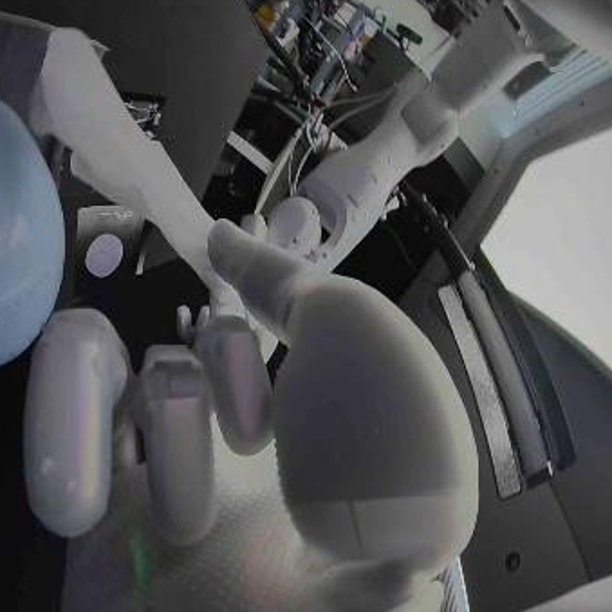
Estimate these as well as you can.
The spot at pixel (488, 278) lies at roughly 42 centimeters from the camera.
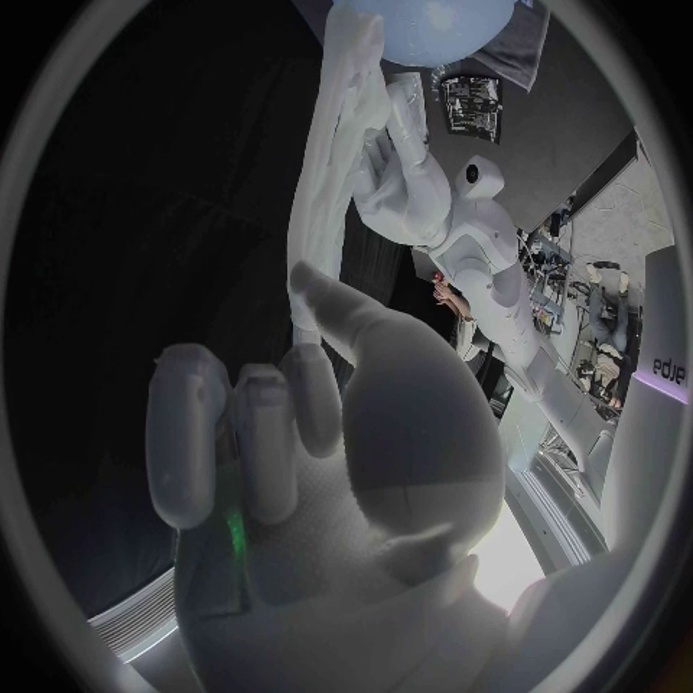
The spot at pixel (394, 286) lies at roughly 266 centimeters from the camera.
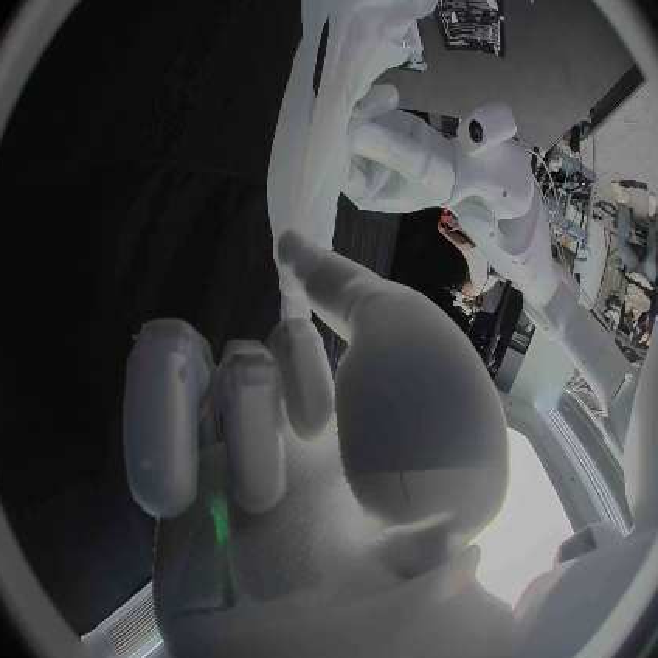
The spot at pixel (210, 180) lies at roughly 44 centimeters from the camera.
